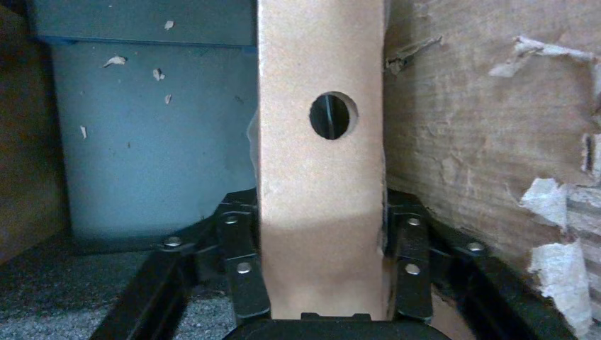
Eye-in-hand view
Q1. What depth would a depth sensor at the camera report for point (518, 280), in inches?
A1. 3.5 inches

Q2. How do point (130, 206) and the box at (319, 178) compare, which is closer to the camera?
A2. the box at (319, 178)

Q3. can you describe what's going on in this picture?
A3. a black gripper is around a tan cardboard piece with a round hole in it. to the left is a dark blue-grey box-like object with a few pale scraps on it, and to the right is brown cardboard with torn, peeling patches. the surface at the bottom left looks dark and speckled.

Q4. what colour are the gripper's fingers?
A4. black

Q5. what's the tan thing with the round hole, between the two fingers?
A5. a piece of cardboard, probably a box

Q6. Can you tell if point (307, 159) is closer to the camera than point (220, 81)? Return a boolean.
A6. true

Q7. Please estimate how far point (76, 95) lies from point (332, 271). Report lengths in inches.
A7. 9.9 inches

